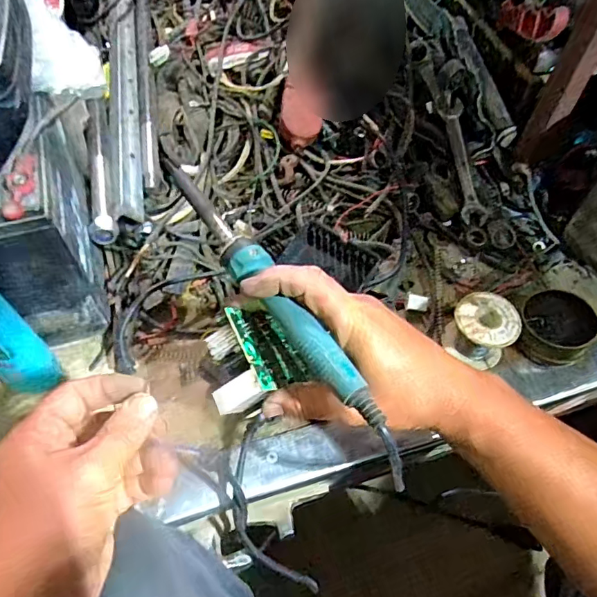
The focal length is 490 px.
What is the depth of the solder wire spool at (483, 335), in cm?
44.0
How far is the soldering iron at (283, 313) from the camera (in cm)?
30.0
